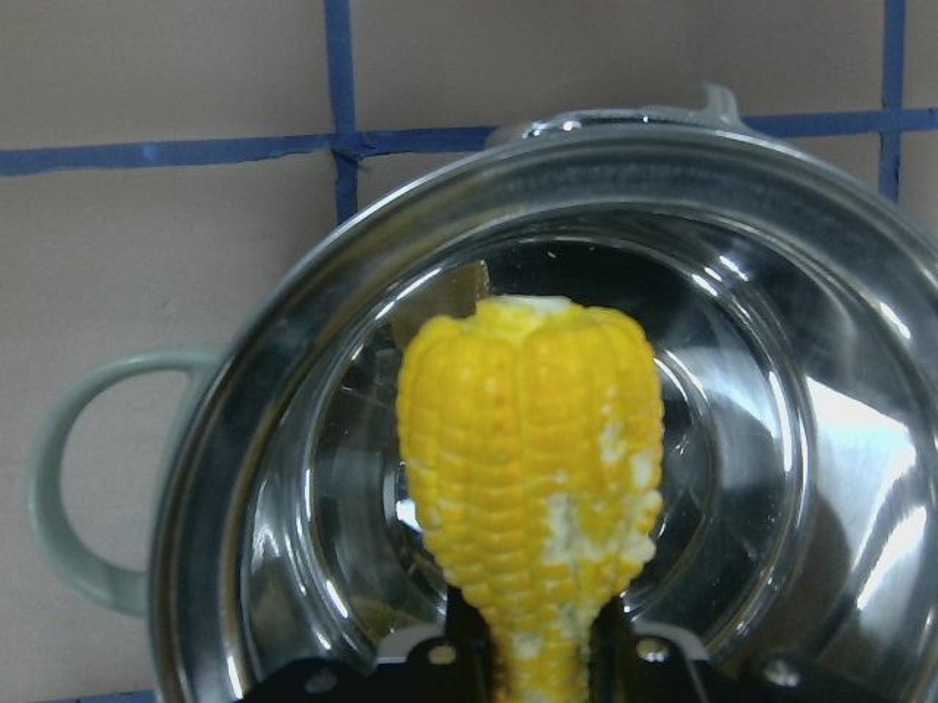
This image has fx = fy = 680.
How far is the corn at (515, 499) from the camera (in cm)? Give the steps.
True size ≈ 4.5 cm
Edges: (414, 499), (660, 499)
Size in the image = 660 − 414 = 246 px
Distance = focal length × true size ÷ size in the image = 680 × 4.5 ÷ 246 = 12.4 cm
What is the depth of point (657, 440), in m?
0.125
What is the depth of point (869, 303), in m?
0.197
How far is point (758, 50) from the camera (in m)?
0.290
